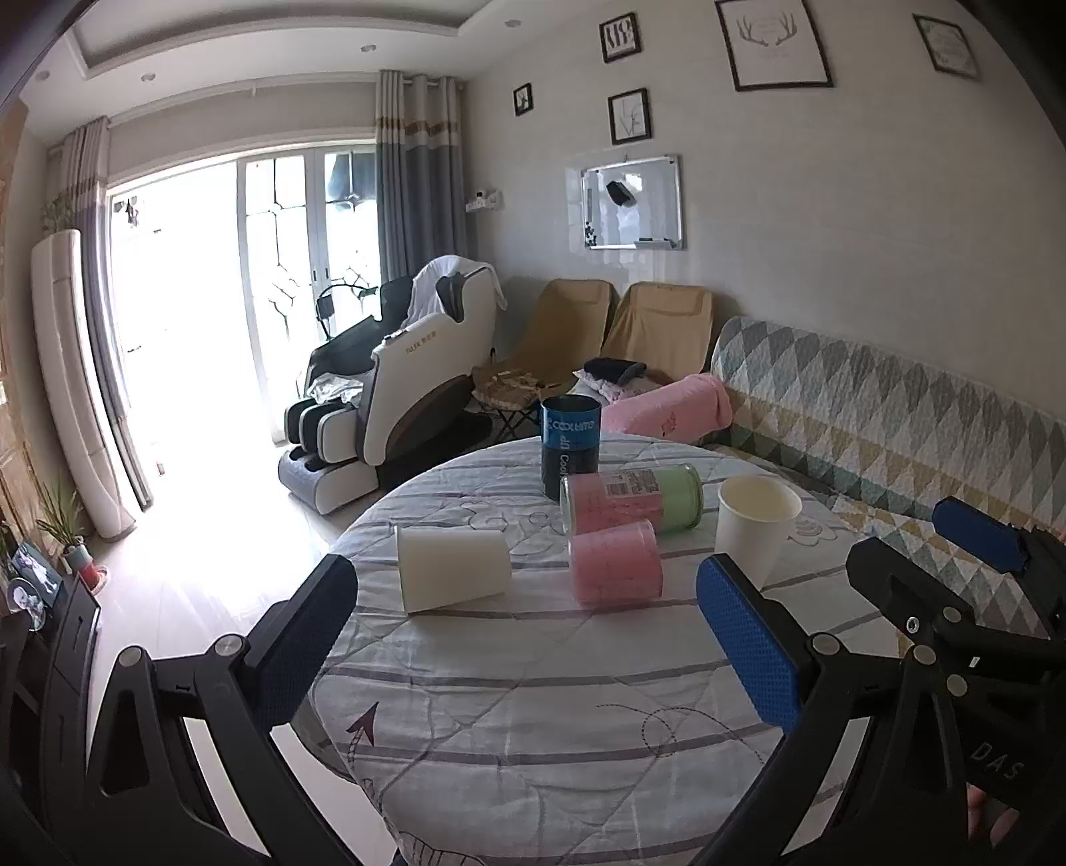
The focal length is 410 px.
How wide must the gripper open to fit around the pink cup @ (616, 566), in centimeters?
6.7
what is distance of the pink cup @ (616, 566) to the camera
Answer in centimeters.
29.0
